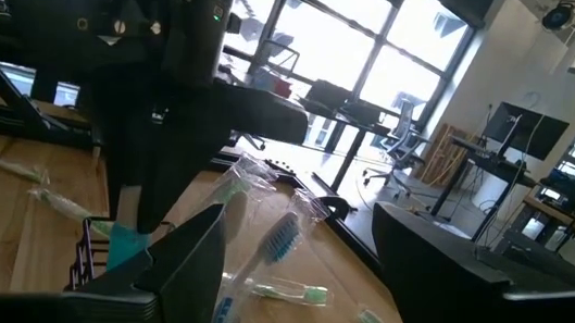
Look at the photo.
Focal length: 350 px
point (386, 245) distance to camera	0.10 m.
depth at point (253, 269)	0.21 m.
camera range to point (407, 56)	4.46 m.
